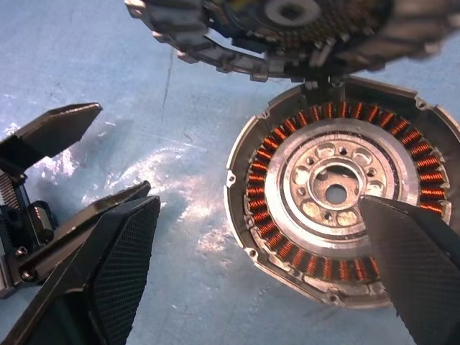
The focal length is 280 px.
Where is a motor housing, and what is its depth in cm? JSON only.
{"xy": [334, 194], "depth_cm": 13.4}
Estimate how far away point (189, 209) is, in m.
0.181
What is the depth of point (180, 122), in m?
0.205
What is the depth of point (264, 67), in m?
0.113
